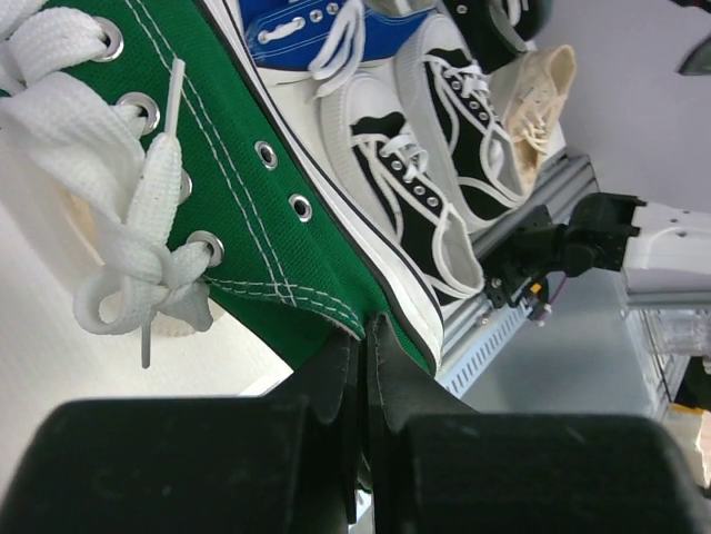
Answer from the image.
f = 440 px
In this image, the depth of the spot at 398,32 is roughly 410 mm.
In this image, the depth of the spot at 638,391 is roughly 835 mm.
In this image, the depth of the spot at 136,379 is roughly 295 mm.
